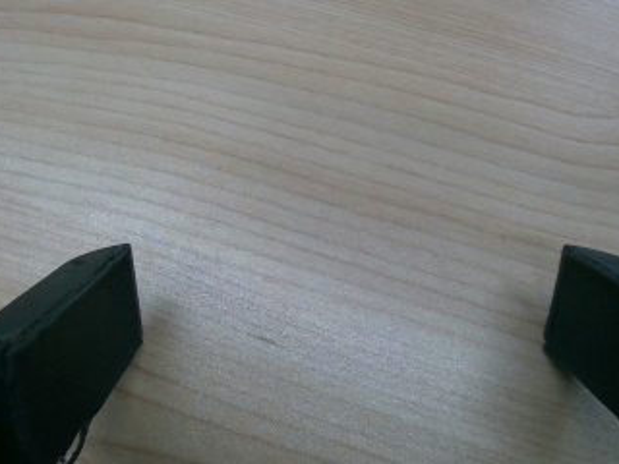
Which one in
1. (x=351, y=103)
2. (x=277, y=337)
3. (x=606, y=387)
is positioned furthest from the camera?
(x=351, y=103)

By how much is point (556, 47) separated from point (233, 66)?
0.107 meters

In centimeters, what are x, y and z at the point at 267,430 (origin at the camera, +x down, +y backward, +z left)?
(4.2, -8.8, 0.9)

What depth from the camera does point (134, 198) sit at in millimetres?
113

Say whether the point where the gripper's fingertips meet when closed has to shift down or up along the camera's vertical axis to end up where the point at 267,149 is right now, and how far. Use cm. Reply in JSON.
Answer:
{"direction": "up", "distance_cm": 3.2}

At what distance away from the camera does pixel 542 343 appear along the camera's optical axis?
0.097 m

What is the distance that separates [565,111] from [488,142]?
29 millimetres

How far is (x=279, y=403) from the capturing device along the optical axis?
0.091m

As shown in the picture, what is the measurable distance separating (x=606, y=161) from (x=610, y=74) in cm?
3.6

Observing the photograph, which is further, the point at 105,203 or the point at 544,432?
the point at 105,203

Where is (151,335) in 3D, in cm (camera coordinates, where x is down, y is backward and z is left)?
(2.4, -9.7, 3.7)

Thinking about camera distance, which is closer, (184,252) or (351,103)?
(184,252)

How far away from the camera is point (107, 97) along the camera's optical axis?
129 millimetres

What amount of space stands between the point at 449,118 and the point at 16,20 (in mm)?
152

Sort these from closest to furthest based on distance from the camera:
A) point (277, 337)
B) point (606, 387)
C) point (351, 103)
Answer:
point (606, 387) → point (277, 337) → point (351, 103)

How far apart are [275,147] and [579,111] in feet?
0.305

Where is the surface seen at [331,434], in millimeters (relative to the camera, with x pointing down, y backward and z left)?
(43, -88, -5)

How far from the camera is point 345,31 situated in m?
0.143

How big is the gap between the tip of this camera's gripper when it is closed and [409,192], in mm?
28

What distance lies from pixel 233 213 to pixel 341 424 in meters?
0.058

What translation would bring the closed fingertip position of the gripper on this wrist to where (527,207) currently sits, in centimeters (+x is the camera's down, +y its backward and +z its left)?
(-1.5, 0.0, -5.1)

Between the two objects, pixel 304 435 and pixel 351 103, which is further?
pixel 351 103

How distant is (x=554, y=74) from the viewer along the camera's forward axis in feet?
0.442

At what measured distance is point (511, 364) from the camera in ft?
0.311

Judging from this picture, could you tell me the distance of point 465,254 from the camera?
10.7 cm

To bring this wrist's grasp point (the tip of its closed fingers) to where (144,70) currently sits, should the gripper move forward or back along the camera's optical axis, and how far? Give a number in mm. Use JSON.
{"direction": "forward", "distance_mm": 22}

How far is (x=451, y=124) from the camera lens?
0.125 metres
